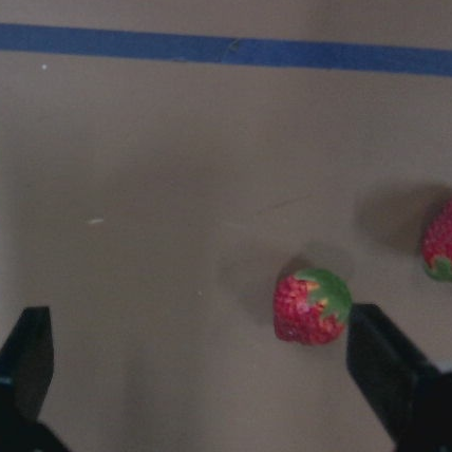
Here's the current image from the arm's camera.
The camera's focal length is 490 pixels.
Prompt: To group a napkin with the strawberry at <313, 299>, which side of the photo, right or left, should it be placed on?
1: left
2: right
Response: 2

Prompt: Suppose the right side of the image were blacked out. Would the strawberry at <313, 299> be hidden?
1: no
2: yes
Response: 2

